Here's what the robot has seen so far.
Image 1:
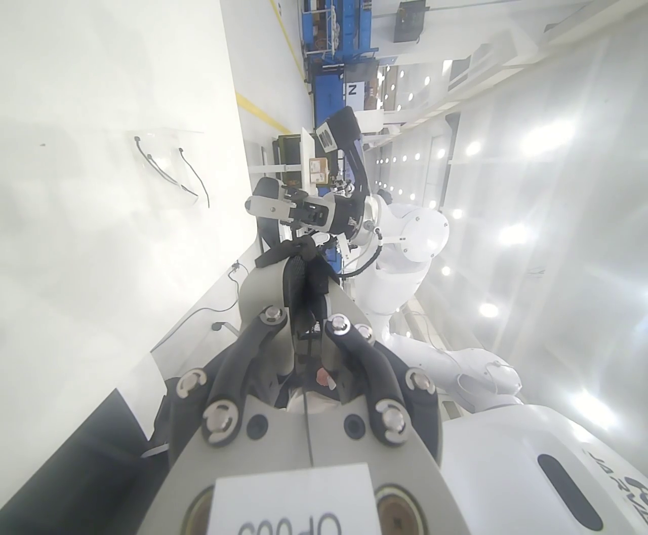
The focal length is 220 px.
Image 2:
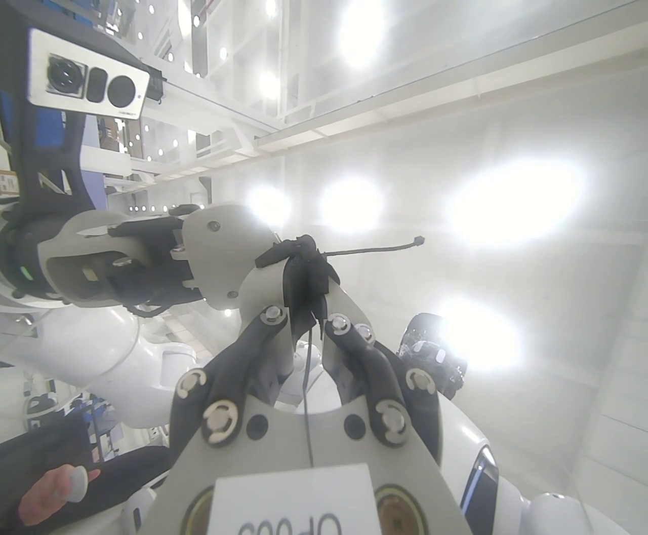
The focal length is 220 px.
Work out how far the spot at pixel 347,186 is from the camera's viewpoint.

I'd estimate 437 cm.

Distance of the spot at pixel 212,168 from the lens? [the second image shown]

It's roughly 625 cm from the lens.

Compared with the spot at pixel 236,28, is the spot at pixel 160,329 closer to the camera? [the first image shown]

Yes

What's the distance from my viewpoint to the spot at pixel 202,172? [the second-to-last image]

Approximately 40 cm.

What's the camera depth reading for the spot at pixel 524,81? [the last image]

Roughly 276 cm.

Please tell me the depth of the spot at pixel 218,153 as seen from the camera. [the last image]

Approximately 553 cm.

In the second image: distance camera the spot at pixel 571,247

Close to 310 cm.

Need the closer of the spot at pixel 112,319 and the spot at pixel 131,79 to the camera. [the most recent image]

The spot at pixel 131,79 sits closer.

